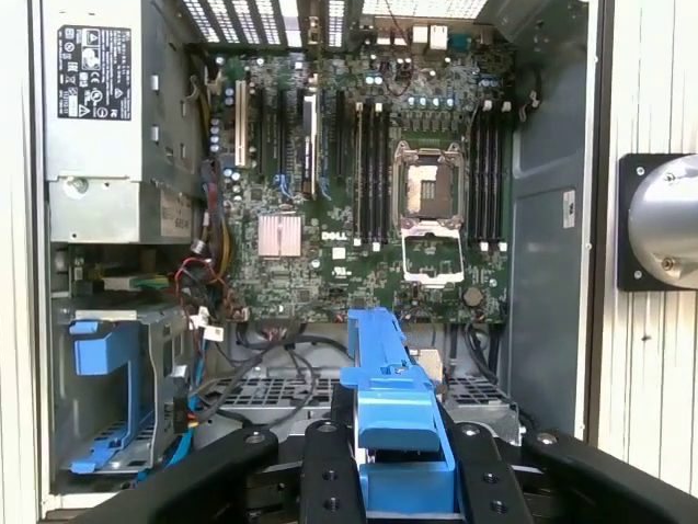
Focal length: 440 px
**Between the motherboard seen at (349, 196) and the blue bracket seen at (391, 395), which is nearer the lens?
[A] the motherboard [B] the blue bracket**
B

**Pick the nearer of point (495, 178) and point (25, 19).
[A] point (495, 178) [B] point (25, 19)**
B

**Which is at a greater distance from the camera, point (673, 309) or point (166, 65)?
[A] point (673, 309) [B] point (166, 65)**
A

